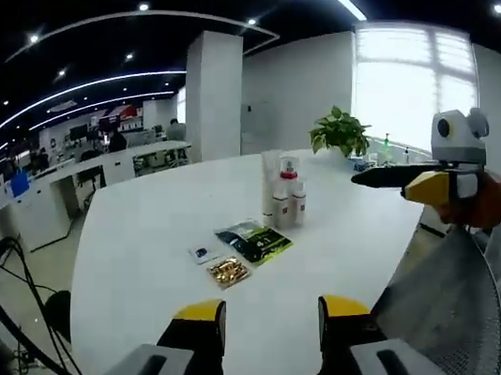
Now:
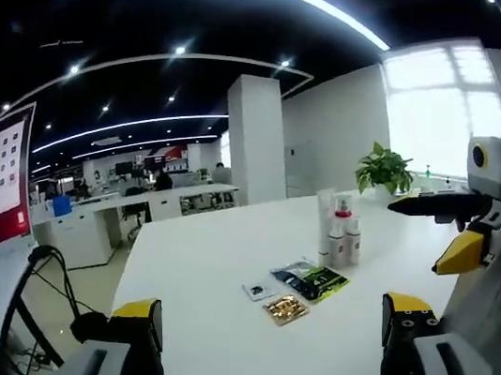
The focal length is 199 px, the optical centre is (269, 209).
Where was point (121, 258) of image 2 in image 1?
[78, 228]
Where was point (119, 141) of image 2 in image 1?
[74, 104]
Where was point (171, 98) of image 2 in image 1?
[129, 56]
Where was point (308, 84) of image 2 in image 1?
[272, 43]
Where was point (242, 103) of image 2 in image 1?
[202, 60]
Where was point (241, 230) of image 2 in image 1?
[190, 189]
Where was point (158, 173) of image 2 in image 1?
[112, 134]
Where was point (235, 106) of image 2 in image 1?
[194, 62]
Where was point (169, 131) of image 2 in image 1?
[125, 89]
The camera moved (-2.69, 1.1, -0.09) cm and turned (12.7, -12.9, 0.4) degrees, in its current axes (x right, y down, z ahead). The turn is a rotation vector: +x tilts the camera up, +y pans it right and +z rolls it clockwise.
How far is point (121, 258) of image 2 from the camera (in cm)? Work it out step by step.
Same point in image 1: (78, 228)
Lens distortion: too large to triangulate
Depth by eye ≈ 211.6 cm
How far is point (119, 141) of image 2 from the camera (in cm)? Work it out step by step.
Same point in image 1: (74, 104)
Lens distortion: too large to triangulate
Depth by eye ≈ 444.4 cm
